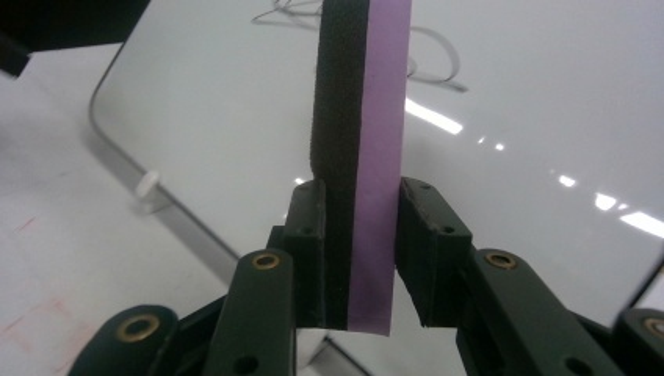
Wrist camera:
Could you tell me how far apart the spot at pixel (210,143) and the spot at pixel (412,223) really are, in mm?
200 mm
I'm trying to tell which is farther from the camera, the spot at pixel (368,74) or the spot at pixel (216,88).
The spot at pixel (216,88)
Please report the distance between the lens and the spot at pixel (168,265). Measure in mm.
241 mm
